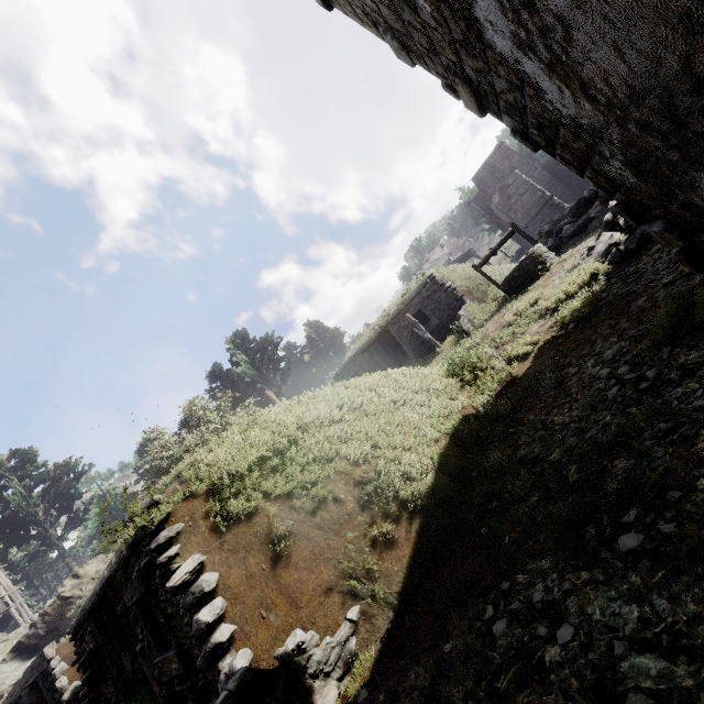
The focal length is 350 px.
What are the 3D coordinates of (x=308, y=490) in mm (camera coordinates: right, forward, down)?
(-654, 5297, 2077)

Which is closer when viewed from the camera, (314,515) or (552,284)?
(314,515)

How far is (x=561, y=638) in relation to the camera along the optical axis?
7.90 ft

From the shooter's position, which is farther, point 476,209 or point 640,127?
point 476,209

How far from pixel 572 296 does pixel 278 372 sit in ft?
102

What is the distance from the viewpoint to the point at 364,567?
4547 millimetres

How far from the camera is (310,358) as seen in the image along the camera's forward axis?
57.7m

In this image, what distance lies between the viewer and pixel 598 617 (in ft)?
7.77

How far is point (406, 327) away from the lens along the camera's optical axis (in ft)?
58.4

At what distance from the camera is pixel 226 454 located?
18.4ft

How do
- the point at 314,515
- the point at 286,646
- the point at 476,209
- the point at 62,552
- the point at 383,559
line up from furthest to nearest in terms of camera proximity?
the point at 476,209, the point at 62,552, the point at 314,515, the point at 383,559, the point at 286,646

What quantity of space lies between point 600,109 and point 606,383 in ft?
11.9

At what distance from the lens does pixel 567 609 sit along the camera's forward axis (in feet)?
8.50

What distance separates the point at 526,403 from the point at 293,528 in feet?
14.2

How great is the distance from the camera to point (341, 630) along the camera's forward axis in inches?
157

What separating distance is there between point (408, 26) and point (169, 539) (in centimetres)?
651

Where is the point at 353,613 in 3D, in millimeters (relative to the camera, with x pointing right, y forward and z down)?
(19, 4102, 3044)

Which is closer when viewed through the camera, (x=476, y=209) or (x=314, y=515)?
(x=314, y=515)

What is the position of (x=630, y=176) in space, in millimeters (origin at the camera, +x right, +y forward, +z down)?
(2612, 3297, -1643)

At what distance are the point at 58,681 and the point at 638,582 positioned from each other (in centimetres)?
1405

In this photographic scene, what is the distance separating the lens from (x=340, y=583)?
4336mm

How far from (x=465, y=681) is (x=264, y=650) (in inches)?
89.8

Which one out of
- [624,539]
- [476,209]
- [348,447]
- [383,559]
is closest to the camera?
[624,539]
